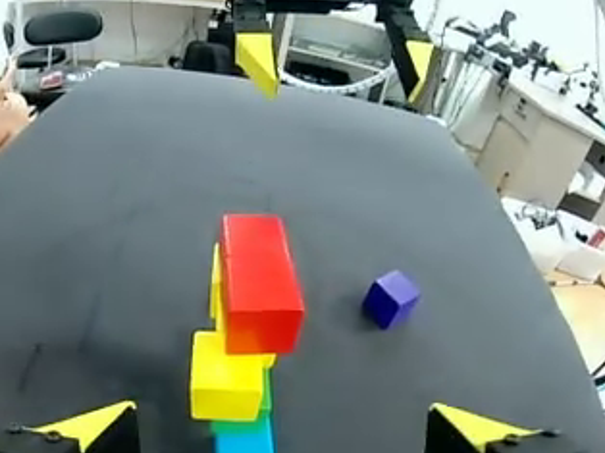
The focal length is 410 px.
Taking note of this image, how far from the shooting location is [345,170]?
1.703 ft

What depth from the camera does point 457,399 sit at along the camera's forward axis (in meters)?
0.277

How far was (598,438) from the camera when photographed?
0.263m

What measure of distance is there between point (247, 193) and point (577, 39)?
3.505 metres

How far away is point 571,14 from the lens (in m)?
2.427

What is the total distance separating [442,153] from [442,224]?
0.227m

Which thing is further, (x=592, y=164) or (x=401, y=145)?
(x=592, y=164)

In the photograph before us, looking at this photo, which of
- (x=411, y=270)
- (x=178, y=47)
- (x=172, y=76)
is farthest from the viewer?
(x=178, y=47)

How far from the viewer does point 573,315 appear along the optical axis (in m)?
1.682

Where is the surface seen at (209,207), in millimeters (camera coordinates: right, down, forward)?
(-93, -20, 396)

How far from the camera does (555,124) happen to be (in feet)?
5.458

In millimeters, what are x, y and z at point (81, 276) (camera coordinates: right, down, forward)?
(-177, 38, 290)

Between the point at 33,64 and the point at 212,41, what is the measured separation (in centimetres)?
108.6

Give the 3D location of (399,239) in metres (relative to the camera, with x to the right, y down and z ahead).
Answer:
(0.104, 0.013, 0.425)

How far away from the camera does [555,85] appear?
256.6 centimetres

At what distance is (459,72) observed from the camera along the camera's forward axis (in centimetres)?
252.0

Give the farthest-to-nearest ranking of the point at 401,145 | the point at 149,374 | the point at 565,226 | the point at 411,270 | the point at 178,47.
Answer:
the point at 178,47 → the point at 565,226 → the point at 401,145 → the point at 411,270 → the point at 149,374

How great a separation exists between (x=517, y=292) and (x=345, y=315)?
219 millimetres

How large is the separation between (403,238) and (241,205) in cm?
17.5

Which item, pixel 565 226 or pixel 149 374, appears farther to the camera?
pixel 565 226

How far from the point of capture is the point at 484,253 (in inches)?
17.56

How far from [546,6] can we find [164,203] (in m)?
3.388

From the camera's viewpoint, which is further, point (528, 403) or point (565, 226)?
point (565, 226)
